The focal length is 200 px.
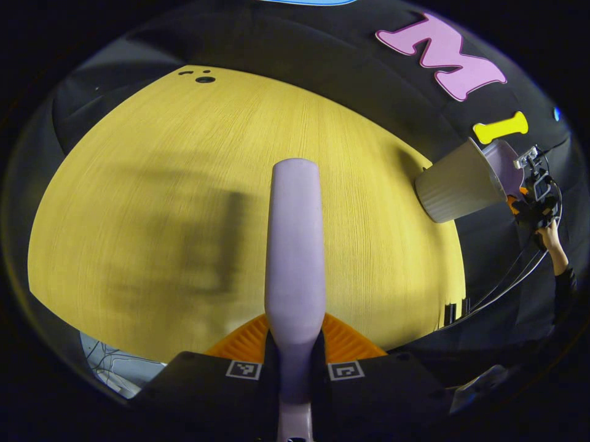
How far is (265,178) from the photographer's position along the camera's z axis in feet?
0.988

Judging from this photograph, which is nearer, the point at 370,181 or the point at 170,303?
the point at 170,303

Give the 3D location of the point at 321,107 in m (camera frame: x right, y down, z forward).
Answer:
(0.079, -0.379, 0.483)

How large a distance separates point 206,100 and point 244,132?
14.4 centimetres

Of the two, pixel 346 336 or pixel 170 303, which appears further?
pixel 170 303

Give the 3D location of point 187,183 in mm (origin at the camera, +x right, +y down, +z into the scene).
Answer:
(-150, -61, 242)

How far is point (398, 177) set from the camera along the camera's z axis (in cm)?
50.3

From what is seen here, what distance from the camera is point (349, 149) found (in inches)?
17.23

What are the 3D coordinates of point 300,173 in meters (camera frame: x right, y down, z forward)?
(0.004, -0.040, 0.140)

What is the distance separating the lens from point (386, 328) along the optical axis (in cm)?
28.9

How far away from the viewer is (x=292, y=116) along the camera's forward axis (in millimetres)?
401

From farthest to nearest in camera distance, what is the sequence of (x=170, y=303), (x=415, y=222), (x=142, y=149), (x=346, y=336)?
(x=415, y=222) > (x=142, y=149) > (x=170, y=303) > (x=346, y=336)

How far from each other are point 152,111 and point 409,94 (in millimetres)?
713

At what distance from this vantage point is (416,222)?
0.458 meters

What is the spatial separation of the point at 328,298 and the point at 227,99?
487mm

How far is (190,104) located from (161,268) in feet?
1.189

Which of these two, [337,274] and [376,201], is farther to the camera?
[376,201]

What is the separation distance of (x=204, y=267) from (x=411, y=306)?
1.362 feet

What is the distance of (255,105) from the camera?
14.52 inches

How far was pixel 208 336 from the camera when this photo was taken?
17.8 cm

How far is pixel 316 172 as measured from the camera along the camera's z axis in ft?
0.484

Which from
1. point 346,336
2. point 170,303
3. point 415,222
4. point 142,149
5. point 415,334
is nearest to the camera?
point 346,336

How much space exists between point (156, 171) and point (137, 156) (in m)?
0.055
